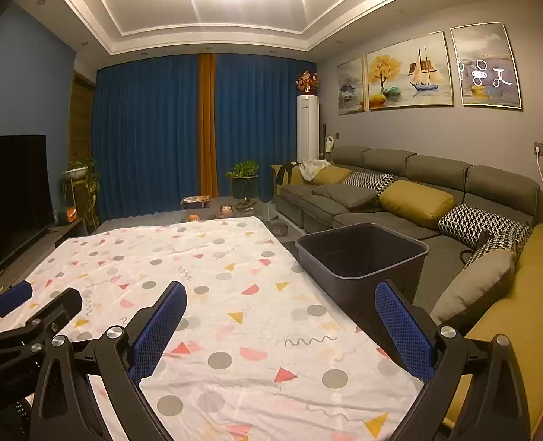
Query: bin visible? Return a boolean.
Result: true
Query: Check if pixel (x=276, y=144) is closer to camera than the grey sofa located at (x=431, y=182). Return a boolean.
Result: false
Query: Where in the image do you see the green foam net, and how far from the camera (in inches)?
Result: I'd need a view that shows the green foam net, and this one doesn't.
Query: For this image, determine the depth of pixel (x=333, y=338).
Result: roughly 11.6 inches
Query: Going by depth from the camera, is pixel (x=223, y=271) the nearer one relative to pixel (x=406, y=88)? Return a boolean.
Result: true
